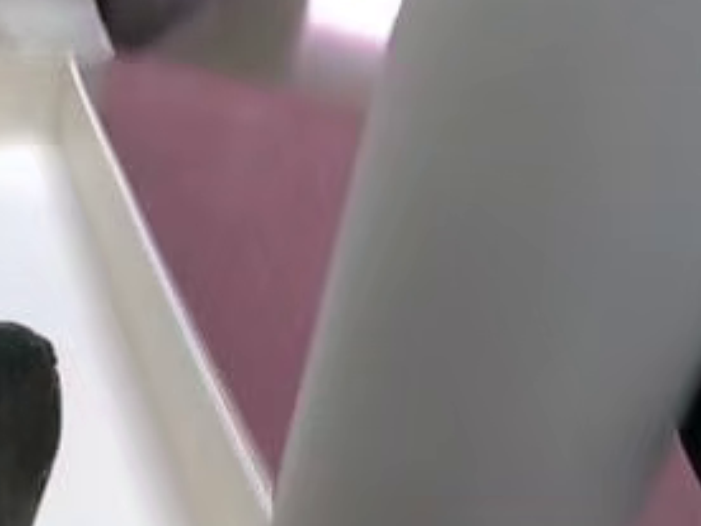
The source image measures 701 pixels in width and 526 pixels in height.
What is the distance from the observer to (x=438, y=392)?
0.081 metres

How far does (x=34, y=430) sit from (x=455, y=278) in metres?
0.039

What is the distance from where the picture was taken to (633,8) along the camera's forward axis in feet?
0.223

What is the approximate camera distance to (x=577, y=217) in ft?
0.250

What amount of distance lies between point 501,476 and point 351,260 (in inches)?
0.83

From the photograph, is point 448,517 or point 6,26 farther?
point 6,26

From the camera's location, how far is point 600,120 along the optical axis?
7.3cm

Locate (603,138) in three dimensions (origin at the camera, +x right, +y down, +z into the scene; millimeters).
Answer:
(18, -9, 74)

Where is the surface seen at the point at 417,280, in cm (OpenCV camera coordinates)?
(0.5, 0.1, 7.9)

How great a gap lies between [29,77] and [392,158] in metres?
0.310

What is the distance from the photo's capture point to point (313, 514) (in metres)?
0.089

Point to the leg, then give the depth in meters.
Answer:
(580, 163), 0.074 meters

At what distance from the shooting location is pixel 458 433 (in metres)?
0.082

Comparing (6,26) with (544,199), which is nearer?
(544,199)

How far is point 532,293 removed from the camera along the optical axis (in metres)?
0.078

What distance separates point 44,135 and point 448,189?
319 mm

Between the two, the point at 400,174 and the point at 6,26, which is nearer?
the point at 400,174

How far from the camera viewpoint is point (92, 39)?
37.9 cm
